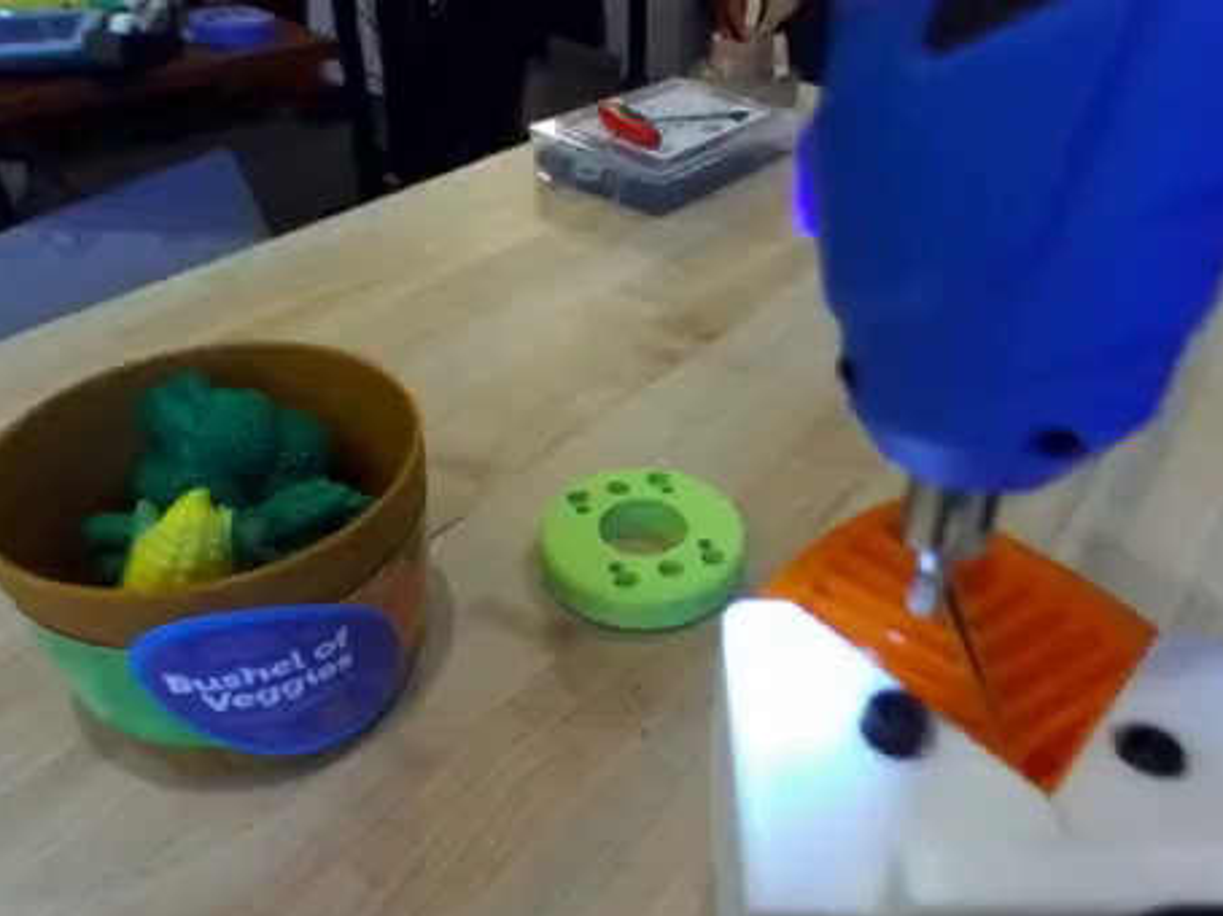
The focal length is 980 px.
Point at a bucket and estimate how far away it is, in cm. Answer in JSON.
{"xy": [249, 661], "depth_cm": 28.8}
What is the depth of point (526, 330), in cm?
59.0
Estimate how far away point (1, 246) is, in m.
1.31
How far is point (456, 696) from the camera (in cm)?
36.7
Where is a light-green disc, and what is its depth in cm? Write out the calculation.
Location: (639, 526)
Edges: (542, 549), (744, 549)
Size in pixels = 744 - 542 = 202 px
Physical size ≈ 8.4 cm
Distance = focal length × physical size / size in pixels = 980 × 8.4 / 202 = 40.8 cm
